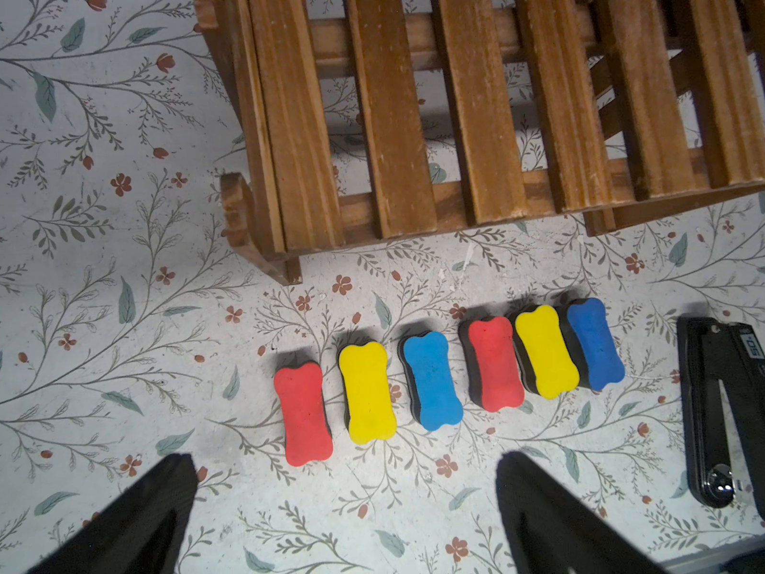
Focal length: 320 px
<question>Width of the yellow eraser located at column 371, row 421 greater than 2 cm?</question>
<answer>Yes</answer>
<question>What's the camera's distance to the blue eraser located at column 434, row 401, in cm? Reply in plain English.</question>
<answer>About 25.3 cm.</answer>
<question>For a two-finger grasp, how wide is the blue eraser located at column 434, row 401, in cm? Reply in plain English.</question>
<answer>About 3.5 cm across.</answer>
<question>How wide is the red eraser located at column 298, row 383 where the fingers would close on it, in cm? Reply in plain English.</question>
<answer>That'd be about 3.1 cm.</answer>
<question>Tell me the distance from the viewpoint to the black stapler located at column 721, row 355. [cm] Reply in plain English.</question>
<answer>Its depth is about 27.5 cm.</answer>
